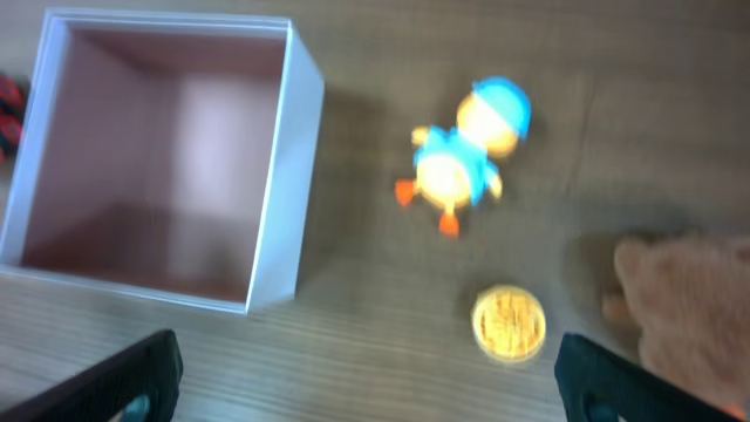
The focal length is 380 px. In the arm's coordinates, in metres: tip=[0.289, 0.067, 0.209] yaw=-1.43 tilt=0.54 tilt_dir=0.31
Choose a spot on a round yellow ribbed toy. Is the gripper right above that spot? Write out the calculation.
Round yellow ribbed toy: at (509, 322)
Where the gripper would land: (399, 280)
Offset right in the image ~ 0.081 m
Offset up in the image ~ -0.028 m
Image right, in the arm's axes = (cos(yaw), sin(yaw)) = (cos(-1.43), sin(-1.43)) = (0.140, -0.990)
Image up, in the arm's axes = (-sin(yaw), cos(yaw)) = (0.990, 0.140)
Move = offset right * image right + offset up * image up = 0.081 * (0.140, -0.990) + (-0.028) * (0.990, 0.140) = (-0.016, -0.084) m
Goal = tip + move = (0.289, 0.067) + (-0.016, -0.084) = (0.273, -0.017) m
Length of the move = sqrt((-0.016)**2 + (-0.084)**2) = 0.086 m
Lined up (within 0.02 m)? 0.086 >= 0.02, so no
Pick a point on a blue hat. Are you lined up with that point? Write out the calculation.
Blue hat: at (496, 89)
Where the gripper would land: (399, 280)
Offset right in the image ~ 0.074 m
Offset up in the image ~ 0.141 m
Image right, in the arm's axes = (cos(yaw), sin(yaw)) = (cos(-1.43), sin(-1.43)) = (0.140, -0.990)
Image up, in the arm's axes = (-sin(yaw), cos(yaw)) = (0.990, 0.140)
Move = offset right * image right + offset up * image up = 0.074 * (0.140, -0.990) + 0.141 * (0.990, 0.140) = (0.150, -0.054) m
Goal = tip + move = (0.289, 0.067) + (0.150, -0.054) = (0.439, 0.013) m
Length of the move = sqrt(0.150**2 + (-0.054)**2) = 0.159 m
Lined up (within 0.02 m)? 0.159 >= 0.02, so no
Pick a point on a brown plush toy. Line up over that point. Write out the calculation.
Brown plush toy: at (683, 274)
Where the gripper would land: (399, 280)
Offset right in the image ~ 0.173 m
Offset up in the image ~ 0.010 m
Image right, in the arm's axes = (cos(yaw), sin(yaw)) = (cos(-1.43), sin(-1.43)) = (0.140, -0.990)
Image up, in the arm's axes = (-sin(yaw), cos(yaw)) = (0.990, 0.140)
Move = offset right * image right + offset up * image up = 0.173 * (0.140, -0.990) + 0.010 * (0.990, 0.140) = (0.034, -0.170) m
Goal = tip + move = (0.289, 0.067) + (0.034, -0.170) = (0.323, -0.103) m
Length of the move = sqrt(0.034**2 + (-0.170)**2) = 0.173 m
Lined up before moving (within 0.02 m)? 0.173 >= 0.02, so no
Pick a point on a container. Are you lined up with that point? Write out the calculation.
Container: at (157, 203)
Where the gripper would land: (399, 280)
Offset right in the image ~ -0.222 m
Offset up in the image ~ 0.067 m
Image right, in the arm's axes = (cos(yaw), sin(yaw)) = (cos(-1.43), sin(-1.43)) = (0.140, -0.990)
Image up, in the arm's axes = (-sin(yaw), cos(yaw)) = (0.990, 0.140)
Move = offset right * image right + offset up * image up = -0.222 * (0.140, -0.990) + 0.067 * (0.990, 0.140) = (0.035, 0.229) m
Goal = tip + move = (0.289, 0.067) + (0.035, 0.229) = (0.324, 0.296) m
Length of the move = sqrt(0.035**2 + 0.229**2) = 0.232 m
Lined up (within 0.02 m)? 0.232 >= 0.02, so no
